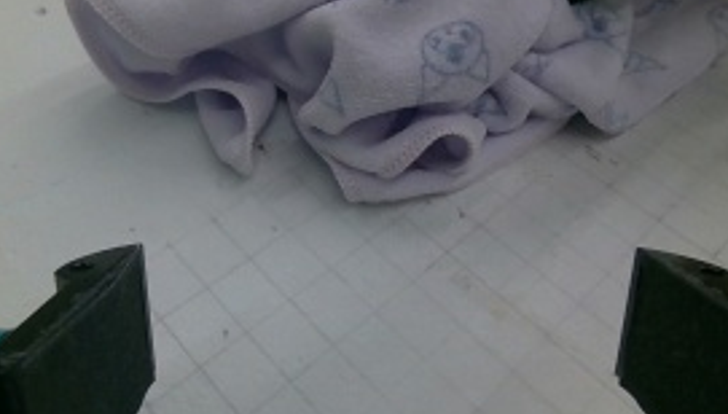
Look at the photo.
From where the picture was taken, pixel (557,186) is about 10.0 in away.
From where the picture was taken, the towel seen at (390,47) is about 8.2 in away.
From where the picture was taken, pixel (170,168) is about 9.5 in away.
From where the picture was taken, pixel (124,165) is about 9.4 in away.
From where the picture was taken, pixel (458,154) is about 9.3 in away.
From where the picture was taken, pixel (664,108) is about 11.5 in away.
